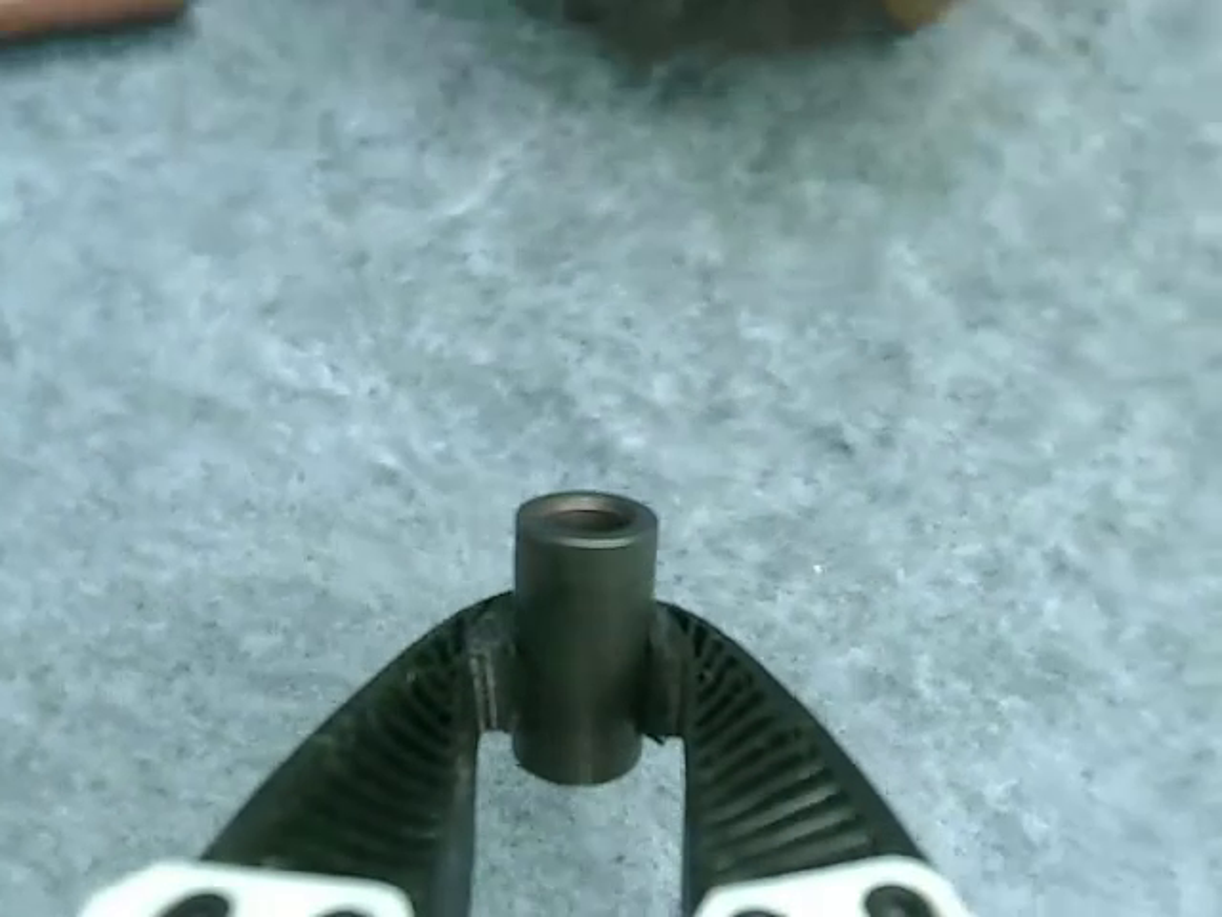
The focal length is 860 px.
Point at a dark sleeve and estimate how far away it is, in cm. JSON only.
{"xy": [583, 575], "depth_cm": 10.5}
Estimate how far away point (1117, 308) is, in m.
0.144
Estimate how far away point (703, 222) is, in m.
0.143
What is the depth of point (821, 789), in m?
0.088
